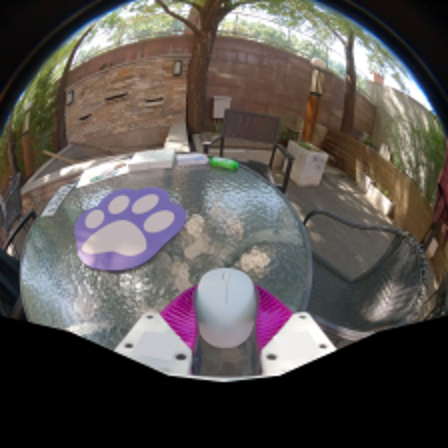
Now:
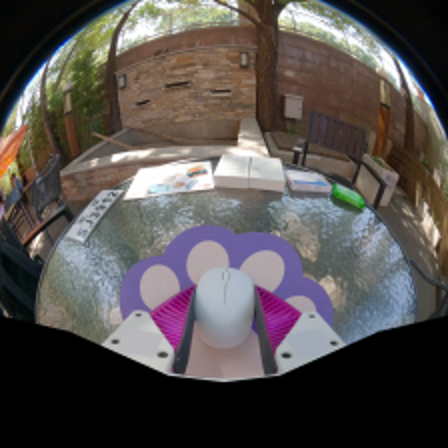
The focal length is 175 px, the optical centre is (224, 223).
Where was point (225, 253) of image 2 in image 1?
[128, 199]
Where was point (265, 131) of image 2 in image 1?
[193, 133]
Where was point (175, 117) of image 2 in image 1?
[112, 128]
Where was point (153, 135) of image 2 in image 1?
[93, 148]
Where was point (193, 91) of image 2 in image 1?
[129, 102]
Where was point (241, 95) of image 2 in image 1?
[172, 101]
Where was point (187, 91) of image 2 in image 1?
[124, 102]
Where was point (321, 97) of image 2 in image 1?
[249, 95]
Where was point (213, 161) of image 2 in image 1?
[131, 157]
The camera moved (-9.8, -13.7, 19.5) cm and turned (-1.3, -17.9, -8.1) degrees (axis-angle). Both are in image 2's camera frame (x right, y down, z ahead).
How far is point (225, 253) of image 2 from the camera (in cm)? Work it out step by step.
Same point in image 1: (128, 199)
Lens distortion: too large to triangulate
Estimated depth ≈ 24.7 cm
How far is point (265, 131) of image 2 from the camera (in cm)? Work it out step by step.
Same point in image 1: (193, 133)
Lens distortion: too large to triangulate
Estimated depth ≈ 251.9 cm
